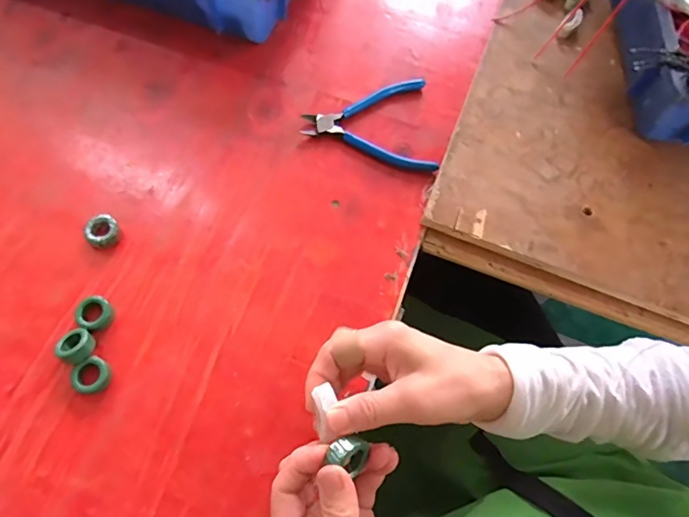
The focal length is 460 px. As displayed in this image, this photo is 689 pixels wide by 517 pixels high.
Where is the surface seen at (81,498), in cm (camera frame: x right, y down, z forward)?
(-20.8, 18.9, 35.6)

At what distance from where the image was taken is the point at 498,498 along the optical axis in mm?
472

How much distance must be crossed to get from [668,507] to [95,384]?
1.722 ft

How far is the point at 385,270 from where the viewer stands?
0.45 meters

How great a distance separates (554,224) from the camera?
18.47 inches

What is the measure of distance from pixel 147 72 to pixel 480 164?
15.39 inches

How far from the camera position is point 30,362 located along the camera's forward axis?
1.286ft

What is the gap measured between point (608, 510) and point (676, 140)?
379 millimetres

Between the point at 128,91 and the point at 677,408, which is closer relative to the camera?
the point at 677,408

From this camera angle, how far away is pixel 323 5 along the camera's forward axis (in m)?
0.59

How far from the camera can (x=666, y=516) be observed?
0.43 metres

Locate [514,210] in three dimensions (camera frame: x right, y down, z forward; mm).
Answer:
(170, -48, 474)

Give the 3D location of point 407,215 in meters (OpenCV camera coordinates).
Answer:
(0.064, -0.044, 0.478)

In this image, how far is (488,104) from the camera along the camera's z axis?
0.52 metres

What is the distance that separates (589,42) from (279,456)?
0.58m

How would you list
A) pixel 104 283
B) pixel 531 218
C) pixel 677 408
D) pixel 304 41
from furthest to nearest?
1. pixel 304 41
2. pixel 531 218
3. pixel 104 283
4. pixel 677 408

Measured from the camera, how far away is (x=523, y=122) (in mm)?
520

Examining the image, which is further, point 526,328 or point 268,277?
point 526,328

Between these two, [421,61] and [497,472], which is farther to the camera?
[421,61]

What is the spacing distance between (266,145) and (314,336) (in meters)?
0.22

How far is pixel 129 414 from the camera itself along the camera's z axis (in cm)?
38.0

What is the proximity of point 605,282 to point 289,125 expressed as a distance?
35.5 cm

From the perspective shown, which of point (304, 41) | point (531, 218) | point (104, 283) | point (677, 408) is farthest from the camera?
point (304, 41)
